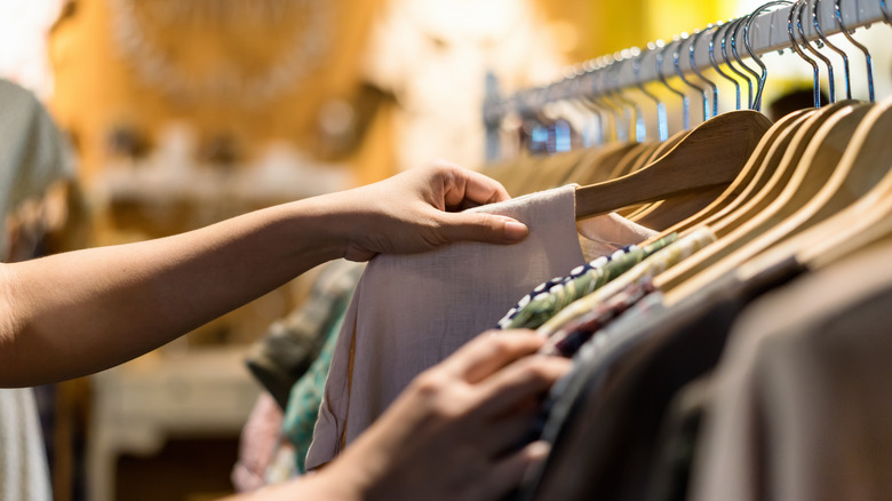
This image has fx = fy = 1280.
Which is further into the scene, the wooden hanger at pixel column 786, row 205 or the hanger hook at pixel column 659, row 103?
the hanger hook
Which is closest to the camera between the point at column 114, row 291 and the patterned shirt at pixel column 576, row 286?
the patterned shirt at pixel column 576, row 286
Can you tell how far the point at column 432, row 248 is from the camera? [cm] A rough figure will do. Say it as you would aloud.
ninety-nine centimetres
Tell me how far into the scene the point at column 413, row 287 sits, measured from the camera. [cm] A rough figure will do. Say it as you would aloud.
ninety-eight centimetres
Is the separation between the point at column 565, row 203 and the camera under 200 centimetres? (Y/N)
Y
